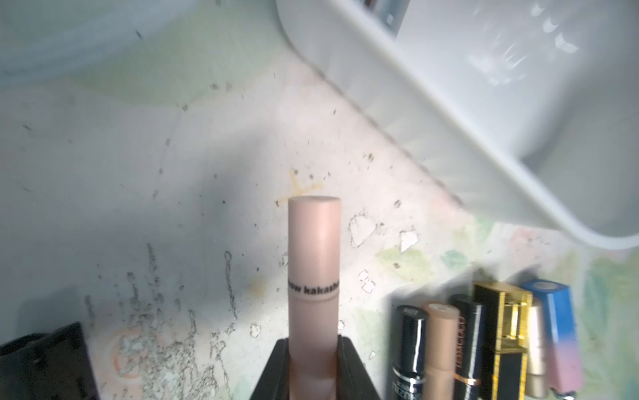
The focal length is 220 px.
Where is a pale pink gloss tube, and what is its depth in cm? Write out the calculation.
Position in the image: (314, 211)
Endpoints: (288, 298), (338, 298)
Span in the image = 338 - 288 = 50 px
True span ≈ 1.7 cm
Depth = focal length × true span / span in the image = 220 × 1.7 / 50 = 7.5 cm
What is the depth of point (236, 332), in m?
0.146
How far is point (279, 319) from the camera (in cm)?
15.0
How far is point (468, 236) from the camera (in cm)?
16.8
